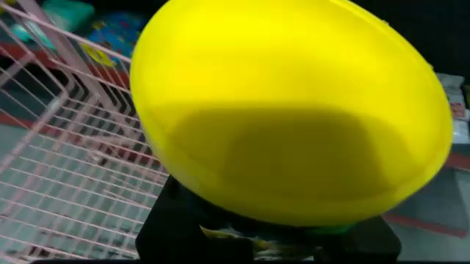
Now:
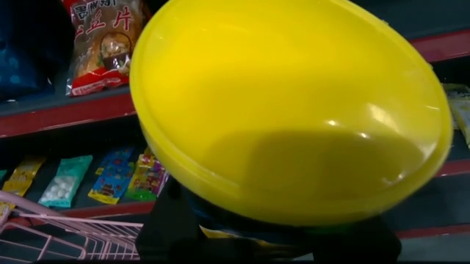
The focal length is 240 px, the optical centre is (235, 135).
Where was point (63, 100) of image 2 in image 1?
out of view
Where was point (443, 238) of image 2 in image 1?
[394, 222]
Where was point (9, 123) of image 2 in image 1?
out of view
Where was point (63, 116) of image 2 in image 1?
out of view
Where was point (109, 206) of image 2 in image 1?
[99, 65]
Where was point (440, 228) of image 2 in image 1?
[397, 212]
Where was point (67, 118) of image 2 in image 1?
out of view
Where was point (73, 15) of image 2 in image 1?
out of view
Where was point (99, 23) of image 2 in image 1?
out of view
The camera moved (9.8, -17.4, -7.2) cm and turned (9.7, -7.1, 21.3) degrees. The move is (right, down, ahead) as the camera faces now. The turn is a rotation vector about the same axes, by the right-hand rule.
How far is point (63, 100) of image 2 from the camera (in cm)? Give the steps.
Match in image 1: out of view, so can't triangulate
Depth ≈ 46.1 cm
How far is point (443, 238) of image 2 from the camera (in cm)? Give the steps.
Match in image 1: (394, 222)
Lens distortion: small
Corrected for the turn = (394, 222) rotated by (-9.7, 7.1, -21.3) degrees = (486, 199)
Parallax in x = 486 − 443 = 43 px
Pixels from centre = 486 − 235 = 251 px
Depth = (focal length × move right − pixels from centre × move ahead) ÷ parallax = (240 × 9.8 − 251 × (-7.2)) ÷ 43 = (2352 − (-1807.2)) ÷ 43 = 4159.2 ÷ 43 = 96.7 cm
